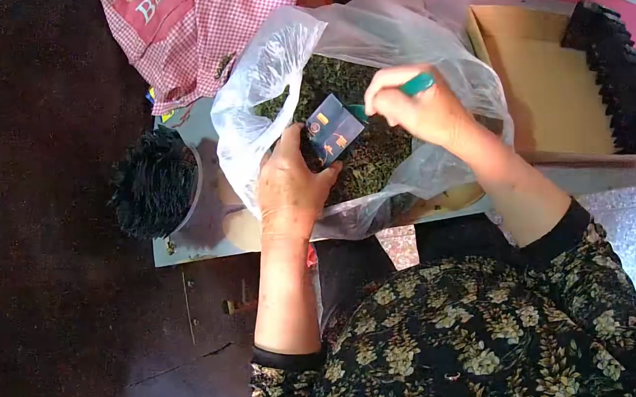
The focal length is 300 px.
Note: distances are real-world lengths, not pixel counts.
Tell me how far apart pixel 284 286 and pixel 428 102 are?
220mm

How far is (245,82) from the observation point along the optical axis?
0.903 ft

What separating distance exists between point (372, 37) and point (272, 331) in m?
0.394

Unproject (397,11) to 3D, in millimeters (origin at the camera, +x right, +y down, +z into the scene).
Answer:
(107, -289, 381)

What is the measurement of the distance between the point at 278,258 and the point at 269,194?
0.066 meters

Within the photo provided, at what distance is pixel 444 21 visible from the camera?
421 millimetres

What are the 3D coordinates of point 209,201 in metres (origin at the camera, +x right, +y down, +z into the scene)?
(-0.203, 0.003, 0.540)

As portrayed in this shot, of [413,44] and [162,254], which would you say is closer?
[413,44]

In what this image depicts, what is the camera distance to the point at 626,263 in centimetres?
71.1

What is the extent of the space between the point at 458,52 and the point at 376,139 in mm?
161

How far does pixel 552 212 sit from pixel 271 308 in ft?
0.984

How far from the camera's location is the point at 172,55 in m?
0.512

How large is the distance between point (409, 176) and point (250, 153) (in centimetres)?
19.5

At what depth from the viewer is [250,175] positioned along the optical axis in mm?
342

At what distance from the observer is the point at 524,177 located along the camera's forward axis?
236 millimetres

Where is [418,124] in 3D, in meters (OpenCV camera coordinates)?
(0.084, -0.065, 0.242)

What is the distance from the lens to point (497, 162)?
0.797ft

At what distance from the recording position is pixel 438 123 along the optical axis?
9.47 inches

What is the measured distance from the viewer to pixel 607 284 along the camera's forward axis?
0.516ft
